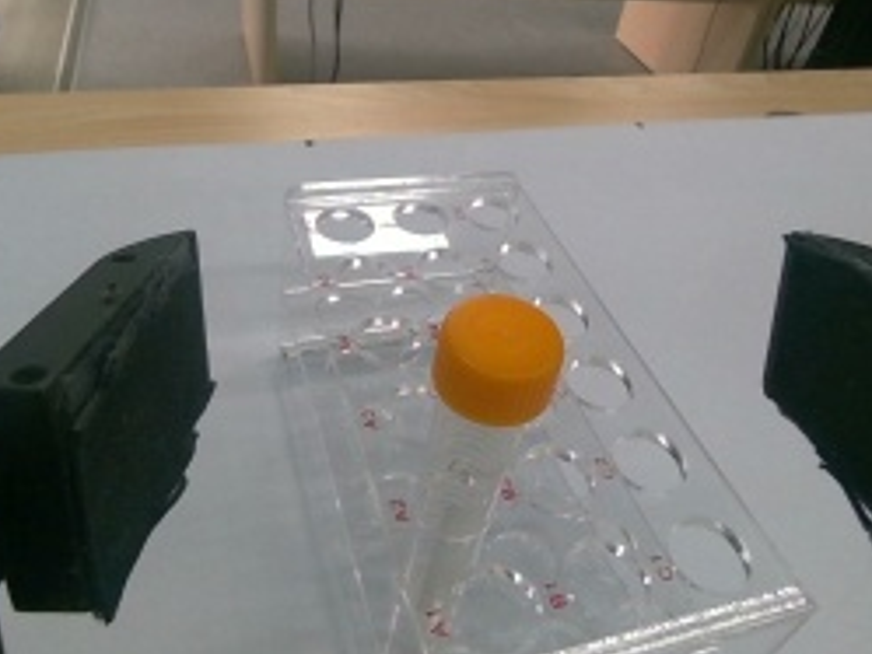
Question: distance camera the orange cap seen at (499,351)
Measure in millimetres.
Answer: 122 mm.

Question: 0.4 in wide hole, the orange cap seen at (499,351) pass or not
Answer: No.

